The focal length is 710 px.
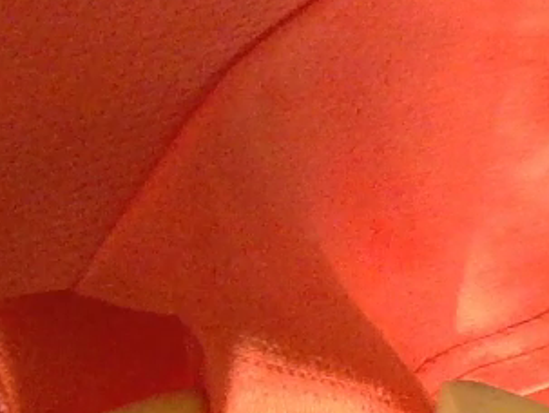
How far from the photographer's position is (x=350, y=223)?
0.349ft

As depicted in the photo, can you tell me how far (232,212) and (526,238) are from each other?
6.2 centimetres

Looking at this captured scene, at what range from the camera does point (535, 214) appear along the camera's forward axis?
0.416ft

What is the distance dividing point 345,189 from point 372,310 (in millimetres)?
21

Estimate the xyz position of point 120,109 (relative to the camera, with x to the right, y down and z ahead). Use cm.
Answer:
(-1.9, -1.2, 8.8)

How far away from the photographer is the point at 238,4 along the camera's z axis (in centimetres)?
9.1

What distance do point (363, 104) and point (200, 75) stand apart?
0.026 meters

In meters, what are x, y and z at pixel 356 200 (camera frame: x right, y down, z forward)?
(0.012, -0.001, 0.107)

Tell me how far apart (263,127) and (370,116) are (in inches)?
0.75

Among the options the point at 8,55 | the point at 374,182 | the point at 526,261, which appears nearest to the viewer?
the point at 8,55

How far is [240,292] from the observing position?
0.094 metres

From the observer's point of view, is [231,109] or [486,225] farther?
[486,225]

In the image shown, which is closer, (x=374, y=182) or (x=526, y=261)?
(x=374, y=182)

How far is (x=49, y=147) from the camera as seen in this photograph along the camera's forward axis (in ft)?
0.278

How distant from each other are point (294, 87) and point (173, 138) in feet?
0.060

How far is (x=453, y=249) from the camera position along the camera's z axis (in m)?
0.120

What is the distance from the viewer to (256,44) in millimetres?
94

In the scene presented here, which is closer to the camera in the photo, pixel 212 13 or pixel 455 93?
pixel 212 13

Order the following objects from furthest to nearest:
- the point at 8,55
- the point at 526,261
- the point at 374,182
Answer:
the point at 526,261 → the point at 374,182 → the point at 8,55

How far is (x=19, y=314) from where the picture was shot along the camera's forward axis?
9.0 centimetres

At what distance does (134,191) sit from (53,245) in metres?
0.012

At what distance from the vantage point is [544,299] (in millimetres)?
133

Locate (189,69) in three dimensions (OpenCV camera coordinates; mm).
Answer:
(-11, -18, 90)
